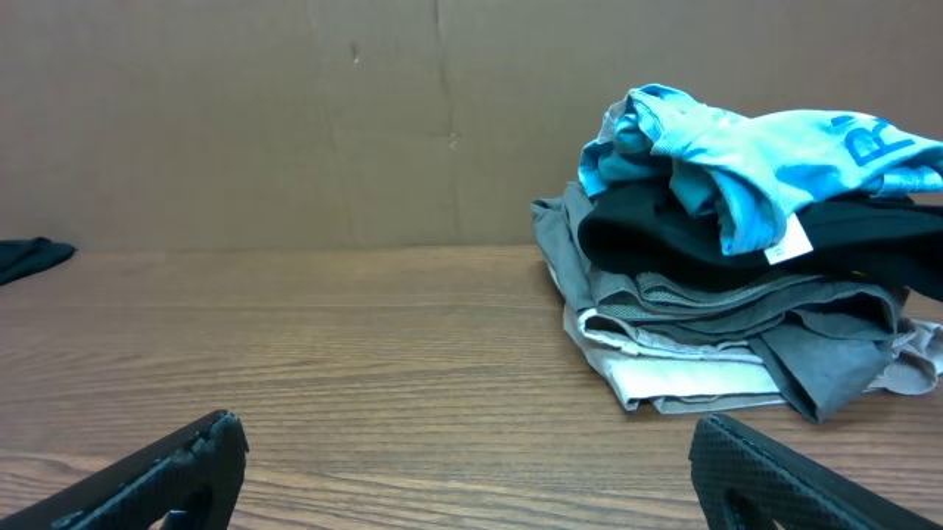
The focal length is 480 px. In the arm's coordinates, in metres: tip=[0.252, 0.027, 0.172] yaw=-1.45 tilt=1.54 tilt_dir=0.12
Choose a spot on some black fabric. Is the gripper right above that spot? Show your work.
Black fabric: pixel (875, 237)
Where the gripper would land: below the image
Offset right in the image ≈ 0.244 m
Offset up in the image ≈ 0.198 m
Image right, in the arm's axes = (cos(yaw), sin(yaw)) = (cos(-1.45), sin(-1.45)) = (0.121, -0.993)
Image up, in the arm's axes = (-sin(yaw), cos(yaw)) = (0.993, 0.121)
Move = offset right × image right + offset up × image up = 0.244 × (0.121, -0.993) + 0.198 × (0.993, 0.121) = (0.226, -0.218) m
New position = tip + move = (0.252, 0.027) + (0.226, -0.218) = (0.478, -0.191) m
Length of the move = √(0.226² + (-0.218)²) = 0.314 m
Lined up (within 0.02 m)? 0.314 ≥ 0.02, so no
